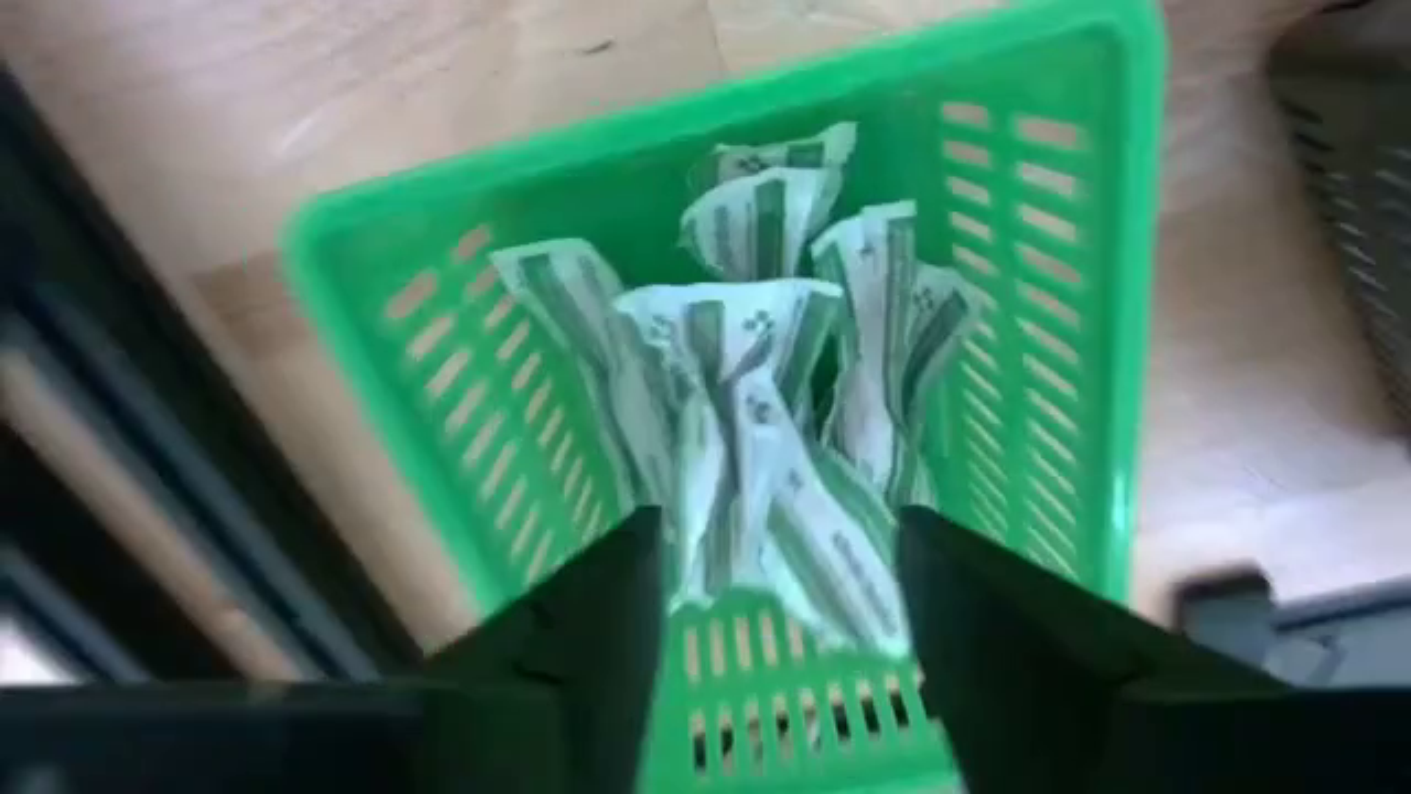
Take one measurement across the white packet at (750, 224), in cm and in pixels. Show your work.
Physical size: about 2.5 cm
Endpoints: (682, 224), (821, 224)
Apparent size = 821 - 682 = 139 px
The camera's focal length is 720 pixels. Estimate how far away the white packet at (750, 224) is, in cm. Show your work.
Depth = focal length * physical size / apparent size = 720 * 2.5 / 139 = 12.9 cm
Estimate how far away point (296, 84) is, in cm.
12.8
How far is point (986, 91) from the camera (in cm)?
11.3
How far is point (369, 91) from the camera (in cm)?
12.9
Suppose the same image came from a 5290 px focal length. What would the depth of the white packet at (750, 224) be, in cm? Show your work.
Depth = focal length * physical size / apparent size = 5290 * 2.5 / 139 = 95.1 cm
